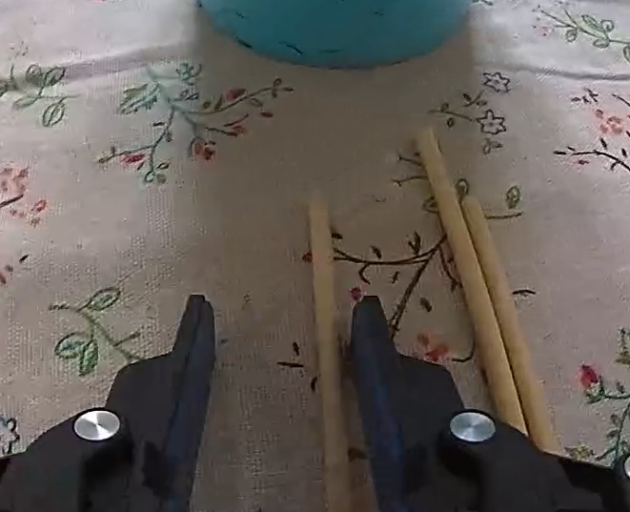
At what distance from the camera does the surface at (x=470, y=215) appear, in centimeters?
=> 15
Where along the depth axis is the surface at (x=292, y=428), counting from the camera, in centimeters?
=> 12
What distance is the surface at (x=191, y=447) from the camera at, in centimeters?
=> 9
I'm wondering how far the surface at (x=292, y=428) is from the surface at (x=191, y=447). Report lengths in centimeters.
=> 4
Camera-to-surface at (x=179, y=483) range, in centimeters?
=> 8
Between the surface at (x=389, y=15) and the surface at (x=145, y=454), which is nearer the lens?
=> surface at (x=145, y=454)
Give the depth of the surface at (x=521, y=271) relative to the camera. Report lengths in centimeters.
=> 14
